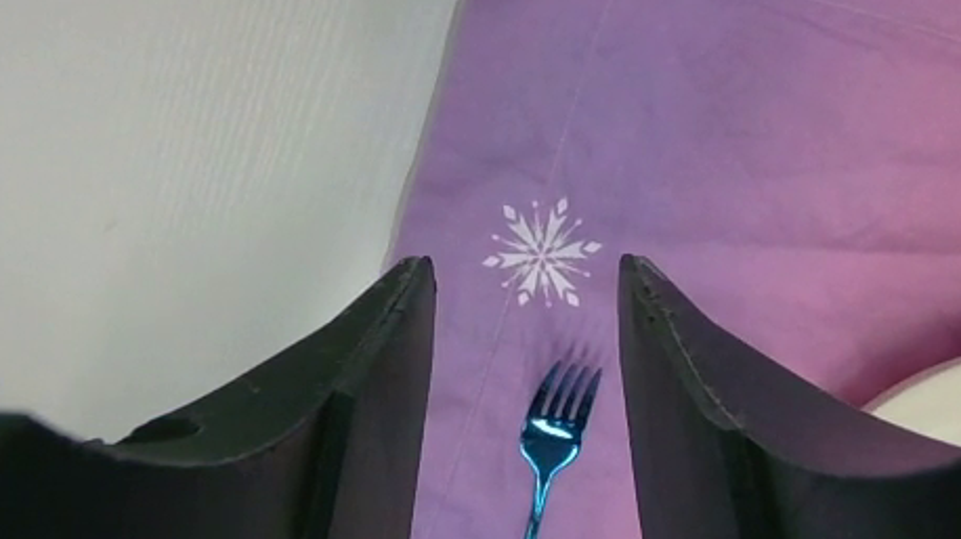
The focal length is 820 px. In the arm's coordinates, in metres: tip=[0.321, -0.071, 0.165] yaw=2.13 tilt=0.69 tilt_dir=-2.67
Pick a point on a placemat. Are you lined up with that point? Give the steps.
Placemat: pixel (781, 89)
Going straight down, the gripper lands at: (502, 150)
Offset right in the image ≈ 0.099 m
Offset up in the image ≈ 0.021 m
Image right, in the arm's axes = (cos(yaw), sin(yaw)) = (cos(2.13), sin(2.13)) = (-0.531, 0.848)
Image up, in the arm's axes = (-sin(yaw), cos(yaw)) = (-0.848, -0.531)
Move = offset right * image right + offset up * image up = 0.099 * (-0.531, 0.848) + 0.021 * (-0.848, -0.531) = (-0.070, 0.073) m
Goal = tip + move = (0.321, -0.071) + (-0.070, 0.073) = (0.251, 0.002) m
Distance to move = sqrt((-0.070)^2 + 0.073^2) = 0.101 m
Lined up (within 0.02 m)? 0.101 >= 0.02, so no
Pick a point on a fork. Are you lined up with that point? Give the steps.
Fork: pixel (546, 477)
Going straight down, the gripper lands at: (502, 150)
Offset right in the image ≈ 0.015 m
Offset up in the image ≈ -0.131 m
Image right, in the arm's axes = (cos(yaw), sin(yaw)) = (cos(2.13), sin(2.13)) = (-0.531, 0.848)
Image up, in the arm's axes = (-sin(yaw), cos(yaw)) = (-0.848, -0.531)
Move = offset right * image right + offset up * image up = 0.015 * (-0.531, 0.848) + (-0.131) * (-0.848, -0.531) = (0.103, 0.082) m
Goal = tip + move = (0.321, -0.071) + (0.103, 0.082) = (0.424, 0.011) m
Distance to move = sqrt(0.103^2 + 0.082^2) = 0.132 m
Lined up (within 0.02 m)? 0.132 >= 0.02, so no
